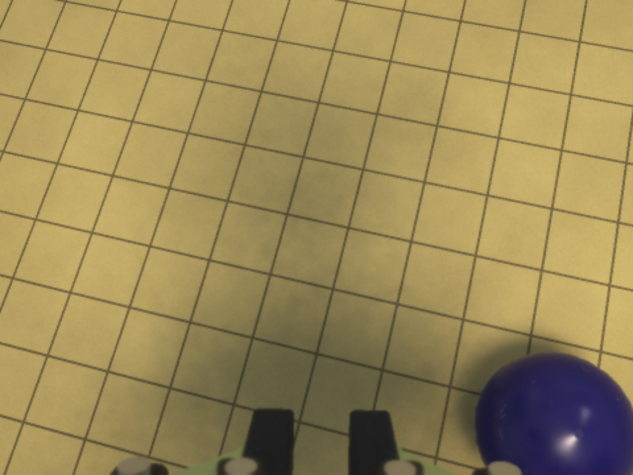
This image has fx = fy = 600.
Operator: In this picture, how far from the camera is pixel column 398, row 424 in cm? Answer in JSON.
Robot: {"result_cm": 18.9}
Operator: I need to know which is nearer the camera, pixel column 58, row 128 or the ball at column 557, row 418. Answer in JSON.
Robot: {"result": "ball at column 557, row 418"}
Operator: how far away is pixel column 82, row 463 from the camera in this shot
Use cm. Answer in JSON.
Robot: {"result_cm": 19.5}
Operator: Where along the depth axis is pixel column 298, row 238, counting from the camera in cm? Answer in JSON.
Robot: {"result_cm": 20.8}
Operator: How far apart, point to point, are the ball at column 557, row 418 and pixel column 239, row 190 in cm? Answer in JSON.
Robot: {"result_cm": 12.7}
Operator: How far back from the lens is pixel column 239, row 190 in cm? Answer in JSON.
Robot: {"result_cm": 21.5}
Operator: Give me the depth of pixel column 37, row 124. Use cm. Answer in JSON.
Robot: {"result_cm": 23.0}
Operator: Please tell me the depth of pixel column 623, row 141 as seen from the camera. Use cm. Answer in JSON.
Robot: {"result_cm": 20.6}
